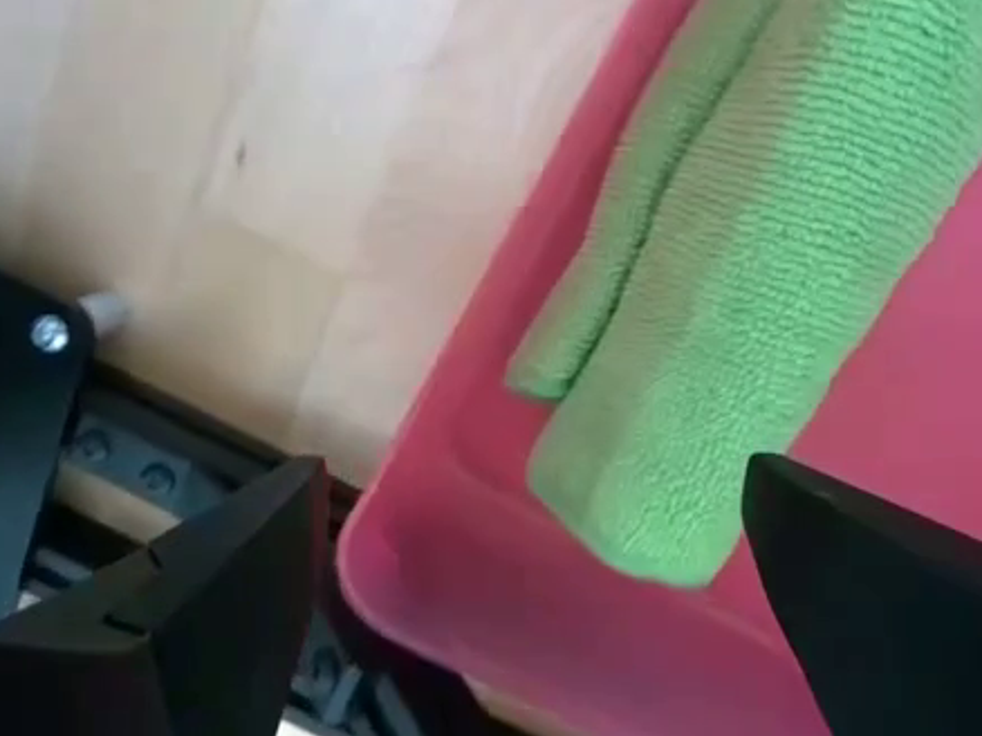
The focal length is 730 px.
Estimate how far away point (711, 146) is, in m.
0.13
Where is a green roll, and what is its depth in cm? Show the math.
Location: (790, 247)
Opposite edges: (640, 109), (895, 280)
Size in pixels = √((895 - 640)² + (280 - 109)²) = 307 px
Actual size ≈ 5.8 cm
Depth = focal length × actual size / size in pixels = 730 × 5.8 / 307 = 13.8 cm
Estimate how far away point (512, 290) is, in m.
0.18
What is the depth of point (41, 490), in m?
0.19
